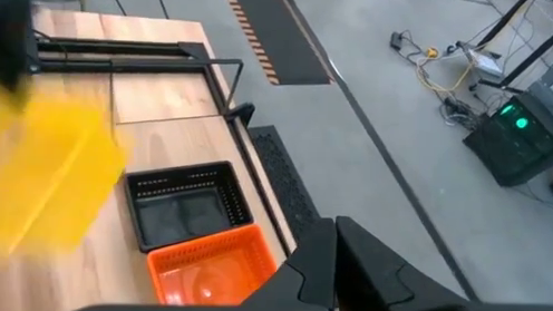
the spot at pixel [439, 36] z distance from camera (meters)	3.6
the spot at pixel [531, 195] or the spot at pixel [475, 21] in front	spot at pixel [531, 195]
real distance the spot at pixel [550, 220] to the spot at pixel [376, 260] (meters)	3.1
estimated depth of the spot at pixel [552, 299] (meters)	2.0
